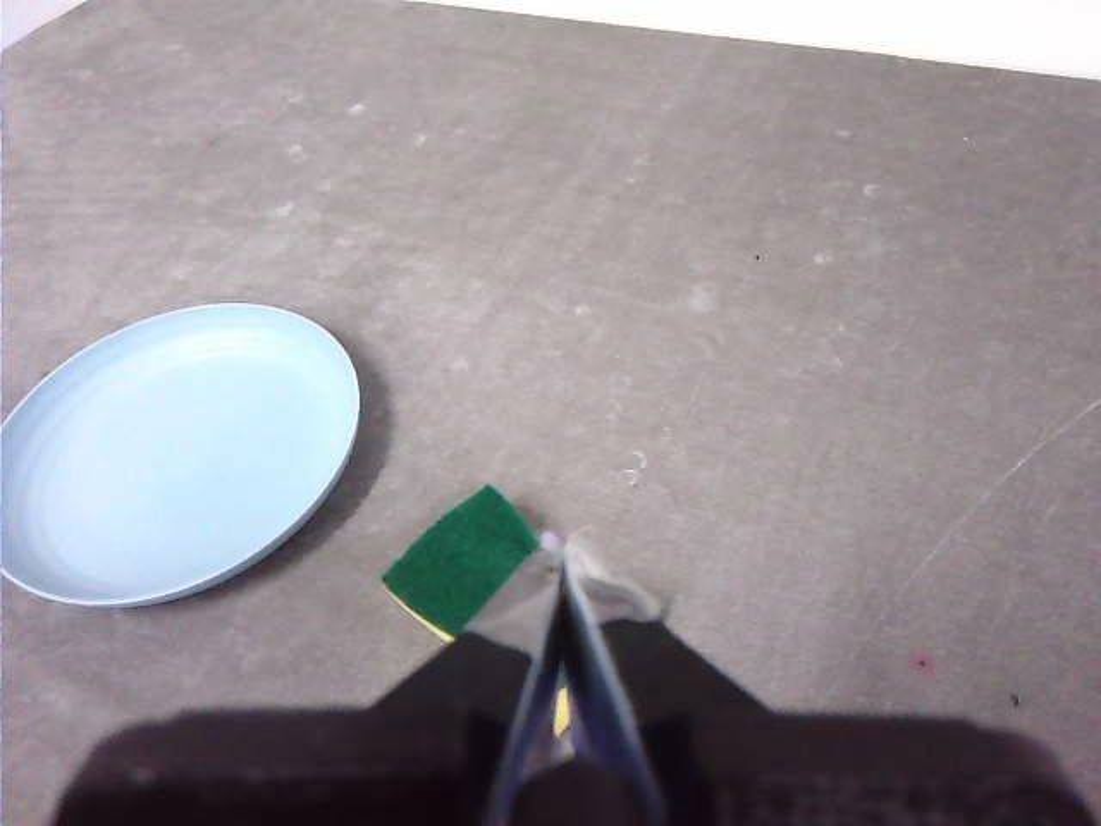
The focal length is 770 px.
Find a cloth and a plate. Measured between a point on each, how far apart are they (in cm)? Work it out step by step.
Cloth: pixel (458, 563), depth ≈ 34.7 cm
Plate: pixel (172, 449), depth ≈ 44.2 cm
Offset in the image plane ≈ 18.0 cm
Depth offset = 44.2 − 34.7 = 9.5 cm
Straight-line distance = √(offset in the image plane² + depth offset²) = √(18.0² + 9.5²) = 20.4 cm
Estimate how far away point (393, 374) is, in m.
0.47
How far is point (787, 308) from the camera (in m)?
0.48
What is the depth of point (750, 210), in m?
0.55
